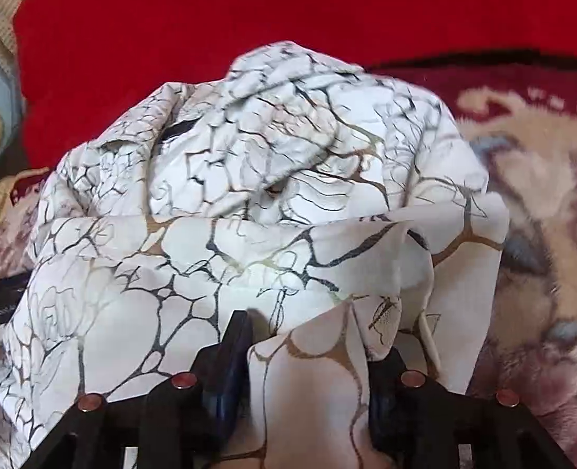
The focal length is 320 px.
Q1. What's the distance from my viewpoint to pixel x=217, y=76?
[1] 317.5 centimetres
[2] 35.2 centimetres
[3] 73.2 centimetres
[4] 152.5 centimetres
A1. [2]

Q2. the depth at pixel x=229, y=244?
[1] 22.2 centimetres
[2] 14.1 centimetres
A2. [2]

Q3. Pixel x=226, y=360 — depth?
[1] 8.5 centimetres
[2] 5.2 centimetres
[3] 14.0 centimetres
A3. [1]

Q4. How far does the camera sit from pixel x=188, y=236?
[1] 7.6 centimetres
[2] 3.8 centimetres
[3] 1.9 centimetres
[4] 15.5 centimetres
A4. [4]

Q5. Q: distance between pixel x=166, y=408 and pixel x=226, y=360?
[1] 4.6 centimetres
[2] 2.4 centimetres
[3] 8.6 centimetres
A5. [2]

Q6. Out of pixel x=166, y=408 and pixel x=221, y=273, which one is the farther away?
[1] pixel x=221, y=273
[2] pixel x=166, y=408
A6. [1]

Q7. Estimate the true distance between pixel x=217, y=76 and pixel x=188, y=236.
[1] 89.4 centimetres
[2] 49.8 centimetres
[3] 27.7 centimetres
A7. [3]

